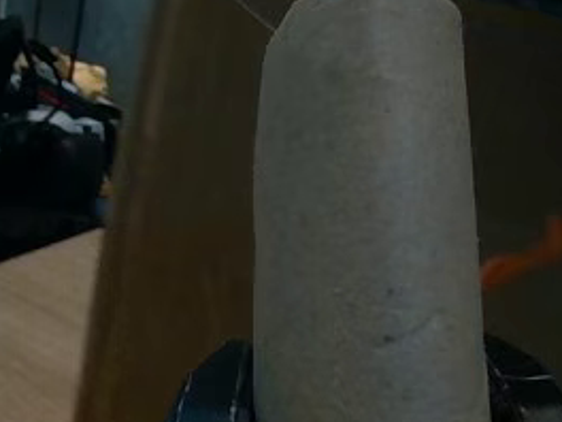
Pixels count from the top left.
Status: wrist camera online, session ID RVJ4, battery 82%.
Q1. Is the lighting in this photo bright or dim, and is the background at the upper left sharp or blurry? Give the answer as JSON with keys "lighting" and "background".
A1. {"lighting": "dim", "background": "blurry"}

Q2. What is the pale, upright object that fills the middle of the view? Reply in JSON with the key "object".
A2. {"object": "tube"}

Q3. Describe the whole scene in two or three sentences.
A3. A pale grey, tube-like object stands upright in the centre, with dark, shiny gripper parts on either side of its lower end. Behind it is a brown surface, with a blurry patch of orange on the right. At the left are a light wooden surface and a dark, out-of-focus jumble of items.

Q4. quick q: the spot at column 345, row 158 farther from cam than the spot at column 162, row 216?
A4. nope

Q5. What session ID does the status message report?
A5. The session ID is RVJ4.

Q6. What is the distance between the spot at column 388, row 22 and the spot at column 171, row 156, measured point to point?
A6. approx. 115 millimeters

Q7. Now find how far the cardboard tube near column 369, row 378 is from the spot at column 501, row 369.
A7. approx. 19 millimeters

